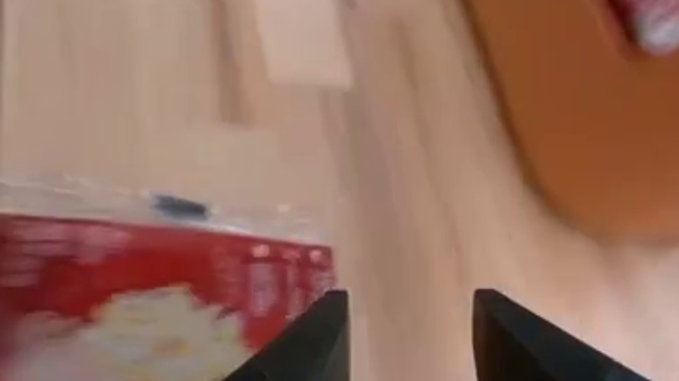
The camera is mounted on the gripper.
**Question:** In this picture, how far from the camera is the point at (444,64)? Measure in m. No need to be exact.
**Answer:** 0.29

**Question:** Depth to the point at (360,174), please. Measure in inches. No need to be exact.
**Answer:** 9

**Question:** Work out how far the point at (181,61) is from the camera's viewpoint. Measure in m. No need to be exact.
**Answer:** 0.22

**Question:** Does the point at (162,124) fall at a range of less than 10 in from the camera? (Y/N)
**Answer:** Y

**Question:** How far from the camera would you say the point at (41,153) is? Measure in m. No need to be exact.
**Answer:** 0.18

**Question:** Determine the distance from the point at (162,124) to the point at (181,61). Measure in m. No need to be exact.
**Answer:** 0.03

